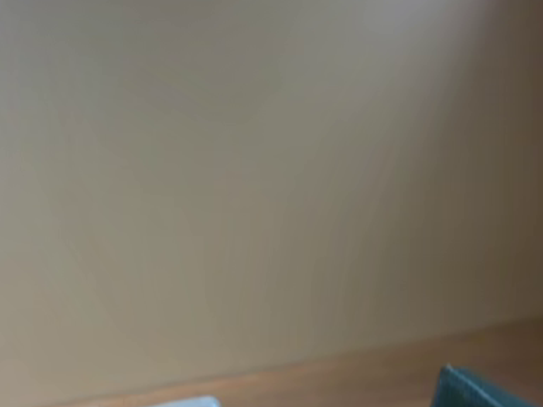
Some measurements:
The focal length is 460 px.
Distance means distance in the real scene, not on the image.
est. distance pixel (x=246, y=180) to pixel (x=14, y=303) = 43.0 cm
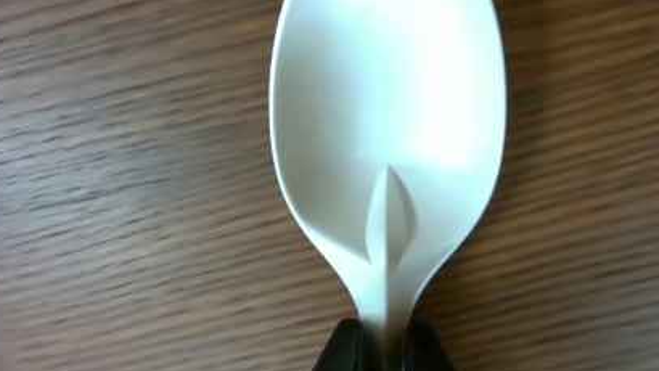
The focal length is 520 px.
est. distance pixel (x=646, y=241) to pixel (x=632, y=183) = 1.1 cm
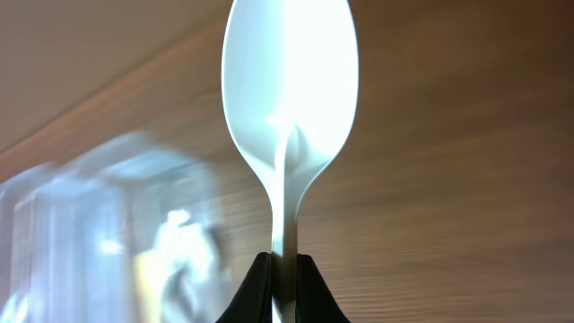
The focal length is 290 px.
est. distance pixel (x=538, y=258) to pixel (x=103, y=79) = 57.8 cm
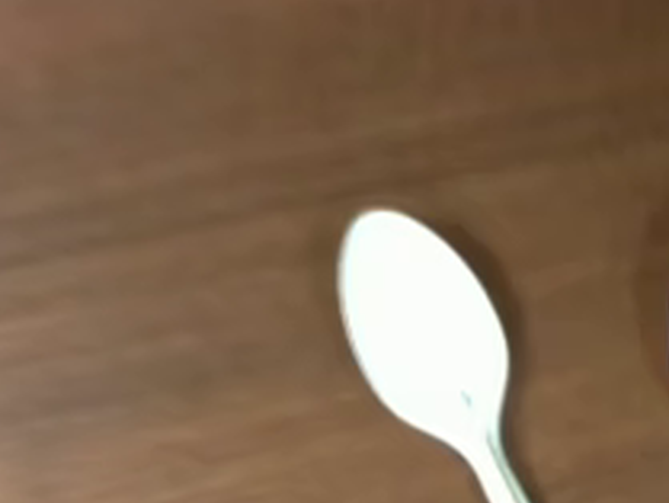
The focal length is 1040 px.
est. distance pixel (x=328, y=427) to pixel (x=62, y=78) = 12.2 cm
